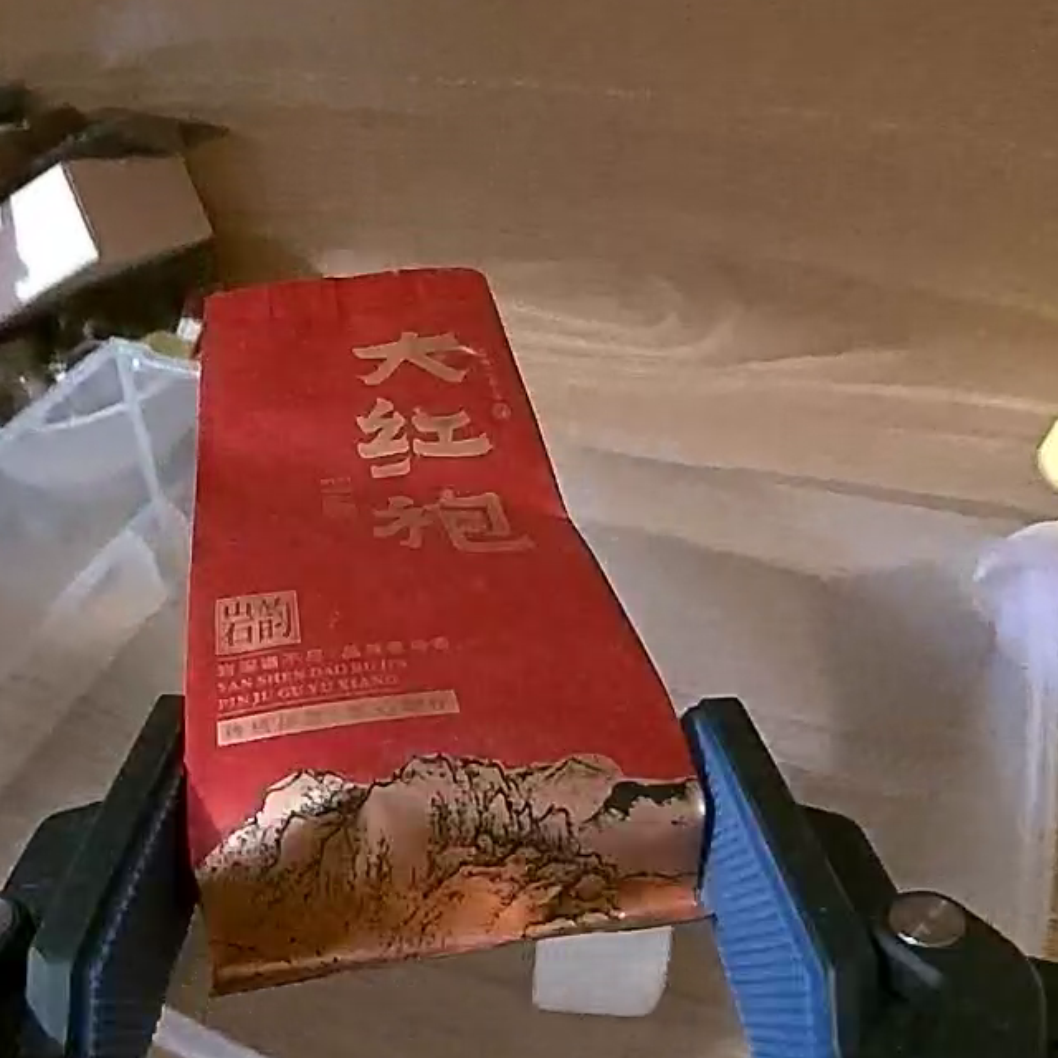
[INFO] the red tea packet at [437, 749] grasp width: 5 cm
